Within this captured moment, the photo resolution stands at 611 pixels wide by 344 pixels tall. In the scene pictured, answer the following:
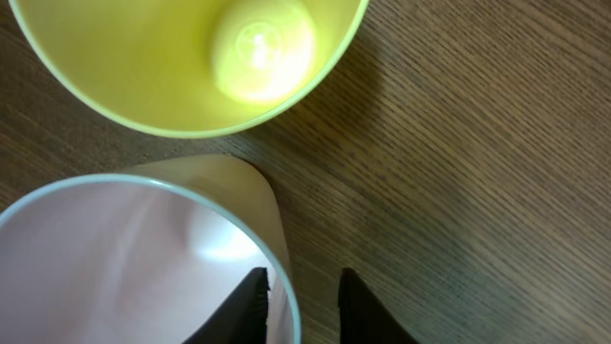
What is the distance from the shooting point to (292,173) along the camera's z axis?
153mm

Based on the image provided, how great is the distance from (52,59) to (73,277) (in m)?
0.068

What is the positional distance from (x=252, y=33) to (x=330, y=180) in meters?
0.078

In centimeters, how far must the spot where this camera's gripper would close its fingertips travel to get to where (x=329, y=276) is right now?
7.0

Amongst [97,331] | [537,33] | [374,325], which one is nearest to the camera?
[374,325]

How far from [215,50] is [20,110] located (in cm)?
10.7

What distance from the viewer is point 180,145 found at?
0.508 feet

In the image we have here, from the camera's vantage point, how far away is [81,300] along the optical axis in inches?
3.93

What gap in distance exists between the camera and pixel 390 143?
0.148 m

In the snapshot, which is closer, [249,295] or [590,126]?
[249,295]

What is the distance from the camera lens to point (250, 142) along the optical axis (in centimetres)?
15.2

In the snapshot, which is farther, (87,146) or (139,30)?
(87,146)

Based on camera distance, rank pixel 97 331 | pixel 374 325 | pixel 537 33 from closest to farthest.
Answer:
1. pixel 374 325
2. pixel 97 331
3. pixel 537 33

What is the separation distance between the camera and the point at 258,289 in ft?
0.258

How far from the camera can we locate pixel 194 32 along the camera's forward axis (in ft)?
0.446

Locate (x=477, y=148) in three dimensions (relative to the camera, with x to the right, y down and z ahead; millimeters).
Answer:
(82, -11, 147)

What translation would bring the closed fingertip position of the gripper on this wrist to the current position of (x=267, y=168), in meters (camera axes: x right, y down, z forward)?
(-0.018, -0.036, 0.058)

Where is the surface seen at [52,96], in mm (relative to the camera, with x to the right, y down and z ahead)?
(-128, -38, 154)

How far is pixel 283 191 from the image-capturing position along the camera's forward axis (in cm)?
15.5

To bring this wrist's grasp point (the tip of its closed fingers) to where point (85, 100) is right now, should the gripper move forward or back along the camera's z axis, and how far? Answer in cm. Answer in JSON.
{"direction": "back", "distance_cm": 2.5}

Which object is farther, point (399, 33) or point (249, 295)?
point (399, 33)

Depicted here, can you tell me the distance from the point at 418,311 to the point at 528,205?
0.249 ft

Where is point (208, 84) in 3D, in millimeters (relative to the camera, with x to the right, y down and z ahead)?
(-45, -40, 142)

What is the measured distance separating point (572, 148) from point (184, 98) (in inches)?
6.77

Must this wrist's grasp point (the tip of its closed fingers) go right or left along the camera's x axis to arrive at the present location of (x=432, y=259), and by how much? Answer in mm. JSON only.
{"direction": "right", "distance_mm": 65}

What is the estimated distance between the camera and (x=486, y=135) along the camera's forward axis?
0.145 m

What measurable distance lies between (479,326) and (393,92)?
0.423ft
